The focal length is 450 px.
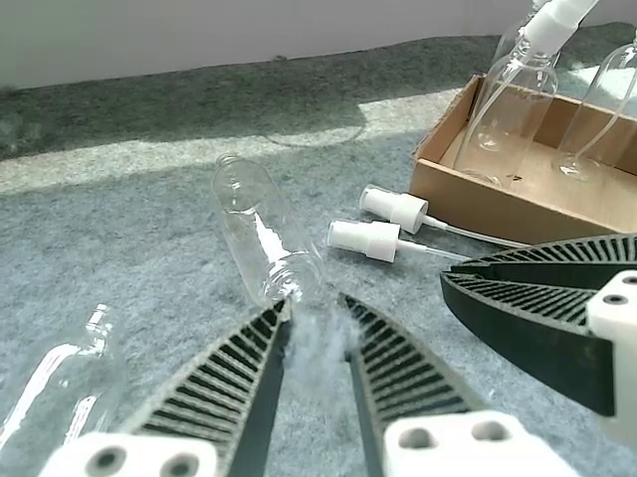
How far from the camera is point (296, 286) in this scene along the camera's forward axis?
0.253m

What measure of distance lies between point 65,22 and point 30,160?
13.0cm

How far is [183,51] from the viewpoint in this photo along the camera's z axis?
1.360 feet

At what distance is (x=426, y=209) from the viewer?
28.9 centimetres

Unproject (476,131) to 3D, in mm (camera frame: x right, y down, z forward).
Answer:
(105, -71, 300)

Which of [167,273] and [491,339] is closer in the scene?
[491,339]

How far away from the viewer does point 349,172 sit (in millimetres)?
332

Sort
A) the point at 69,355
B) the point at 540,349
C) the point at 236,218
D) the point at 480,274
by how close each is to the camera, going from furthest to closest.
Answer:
the point at 236,218 → the point at 69,355 → the point at 480,274 → the point at 540,349

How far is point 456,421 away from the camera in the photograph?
3.11 inches

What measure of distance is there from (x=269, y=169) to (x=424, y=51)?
0.272 m

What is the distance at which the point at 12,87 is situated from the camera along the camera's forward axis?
14.89 inches

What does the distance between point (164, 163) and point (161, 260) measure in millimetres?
95

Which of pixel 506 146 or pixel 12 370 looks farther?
pixel 506 146

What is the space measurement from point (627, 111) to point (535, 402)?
0.712ft

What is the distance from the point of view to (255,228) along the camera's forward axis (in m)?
0.284

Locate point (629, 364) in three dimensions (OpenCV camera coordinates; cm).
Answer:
(6.8, 2.8, 9.9)

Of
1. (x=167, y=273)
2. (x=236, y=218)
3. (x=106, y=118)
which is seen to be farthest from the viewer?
(x=106, y=118)

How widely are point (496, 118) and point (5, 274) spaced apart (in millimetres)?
300

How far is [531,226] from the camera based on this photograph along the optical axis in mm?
264

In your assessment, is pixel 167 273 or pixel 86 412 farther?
pixel 167 273

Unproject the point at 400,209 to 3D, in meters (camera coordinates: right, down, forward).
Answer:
(0.052, -0.018, 0.281)

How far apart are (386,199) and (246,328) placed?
0.626 feet

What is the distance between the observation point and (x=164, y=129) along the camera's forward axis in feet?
1.162
